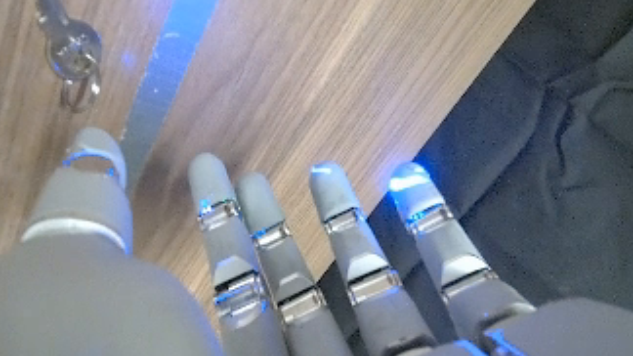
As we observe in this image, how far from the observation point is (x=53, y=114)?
157mm

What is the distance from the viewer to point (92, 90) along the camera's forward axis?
0.163 metres

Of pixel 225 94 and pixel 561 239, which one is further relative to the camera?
pixel 561 239

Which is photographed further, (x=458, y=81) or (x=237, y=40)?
(x=458, y=81)

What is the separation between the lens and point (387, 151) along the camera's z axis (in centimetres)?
36.4

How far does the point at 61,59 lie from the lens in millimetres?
149

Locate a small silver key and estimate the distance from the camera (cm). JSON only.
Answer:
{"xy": [63, 28], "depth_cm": 14.5}

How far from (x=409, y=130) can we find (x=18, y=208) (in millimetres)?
284

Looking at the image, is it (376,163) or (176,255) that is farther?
(376,163)

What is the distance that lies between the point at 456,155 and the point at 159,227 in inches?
11.19

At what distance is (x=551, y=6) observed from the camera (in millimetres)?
408

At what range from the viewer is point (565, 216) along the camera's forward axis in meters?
0.376

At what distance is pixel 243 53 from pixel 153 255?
0.117 metres

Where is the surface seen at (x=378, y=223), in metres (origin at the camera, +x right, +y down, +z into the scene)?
(0.057, 0.044, 0.439)

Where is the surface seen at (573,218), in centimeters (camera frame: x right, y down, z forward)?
(19.4, 3.3, 37.3)

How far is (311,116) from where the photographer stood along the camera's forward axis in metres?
0.270

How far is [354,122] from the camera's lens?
30.6 cm

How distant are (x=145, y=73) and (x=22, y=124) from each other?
0.165 feet
